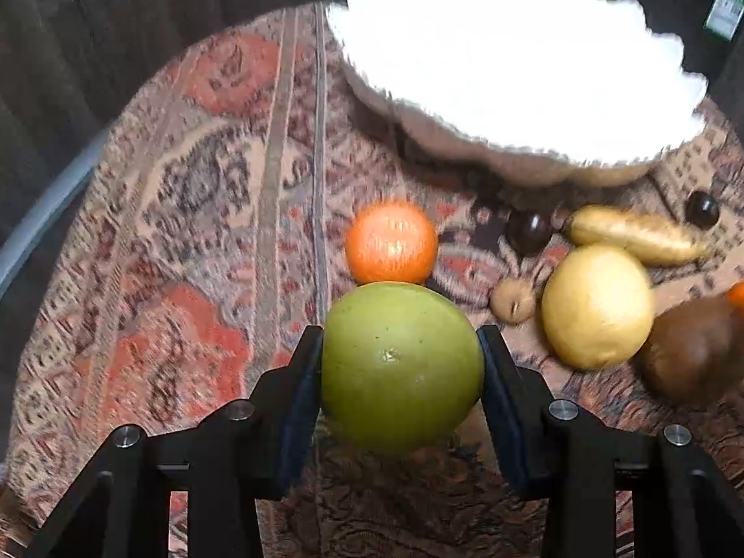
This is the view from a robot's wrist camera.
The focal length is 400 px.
Operator: The green apple is fixed. To meet it, should the white scalloped bowl at x=507, y=67 go farther from the camera or closer to the camera? Reply with one of those two words. Answer in JSON.
Robot: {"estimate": "closer"}
Operator: Up or down in the image: which way must the green apple move to reach the white scalloped bowl at x=507, y=67? Answer in JSON.
Robot: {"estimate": "up"}
Operator: Is the width of the green apple under 2 cm? Answer in JSON.
Robot: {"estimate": false}
Operator: Centring the white scalloped bowl at x=507, y=67 horizontally in the frame: does it need to travel right or left? Answer in JSON.
Robot: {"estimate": "left"}
